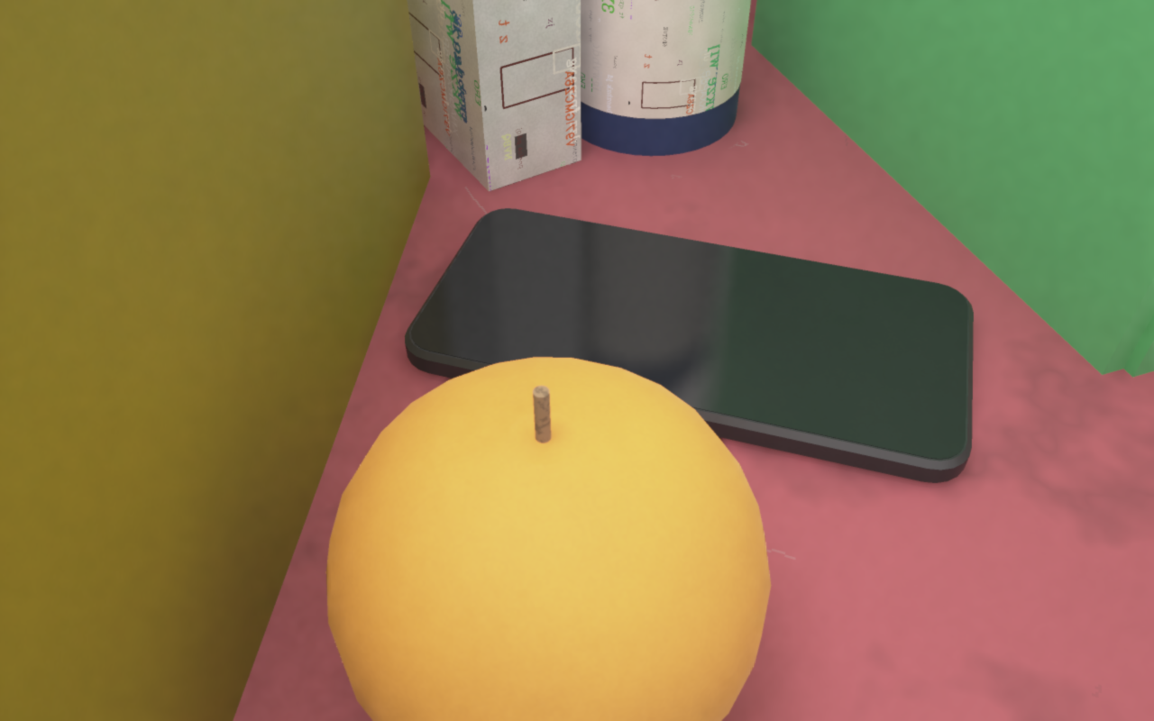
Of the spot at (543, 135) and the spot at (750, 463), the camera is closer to the spot at (750, 463).
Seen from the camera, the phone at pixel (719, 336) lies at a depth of 10in.
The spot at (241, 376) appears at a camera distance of 7in.
